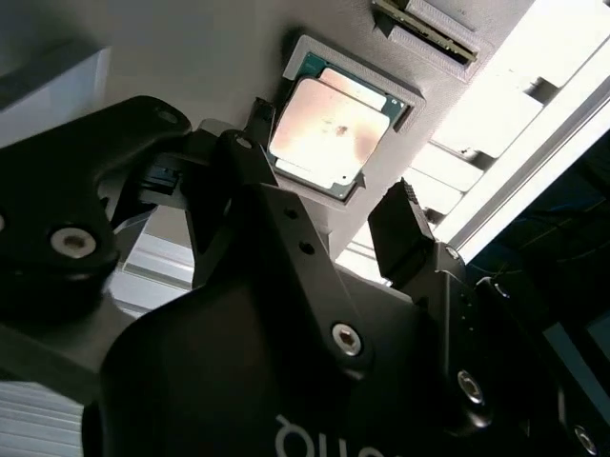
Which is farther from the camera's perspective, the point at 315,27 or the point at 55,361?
the point at 315,27

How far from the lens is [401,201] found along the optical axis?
0.148 metres

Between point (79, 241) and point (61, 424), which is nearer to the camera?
point (79, 241)

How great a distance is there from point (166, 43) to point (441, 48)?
10.6 centimetres

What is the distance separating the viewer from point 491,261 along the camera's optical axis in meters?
1.348

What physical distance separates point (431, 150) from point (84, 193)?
0.532ft

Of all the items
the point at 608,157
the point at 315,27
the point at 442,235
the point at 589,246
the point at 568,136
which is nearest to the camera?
the point at 315,27

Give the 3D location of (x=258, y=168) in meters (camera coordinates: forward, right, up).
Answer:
(0.108, -0.013, 0.017)

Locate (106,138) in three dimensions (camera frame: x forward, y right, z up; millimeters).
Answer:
(87, -46, 21)

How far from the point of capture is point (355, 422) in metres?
0.063

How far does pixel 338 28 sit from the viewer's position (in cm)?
14.8

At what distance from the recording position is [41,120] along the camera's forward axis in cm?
12.5

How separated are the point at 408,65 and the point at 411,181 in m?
0.064

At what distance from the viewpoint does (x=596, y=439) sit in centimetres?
8.3

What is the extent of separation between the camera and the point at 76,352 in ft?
0.198

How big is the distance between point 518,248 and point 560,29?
132.2 centimetres

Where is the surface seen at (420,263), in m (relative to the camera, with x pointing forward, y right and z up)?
(0.126, 0.039, -0.012)

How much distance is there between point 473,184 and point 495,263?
130.4cm

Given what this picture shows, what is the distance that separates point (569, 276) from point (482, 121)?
5.042 feet

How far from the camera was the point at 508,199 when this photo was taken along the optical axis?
0.675 feet

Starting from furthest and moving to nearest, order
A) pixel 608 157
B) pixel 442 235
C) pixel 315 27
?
pixel 608 157 > pixel 442 235 > pixel 315 27

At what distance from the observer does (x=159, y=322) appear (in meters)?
0.063
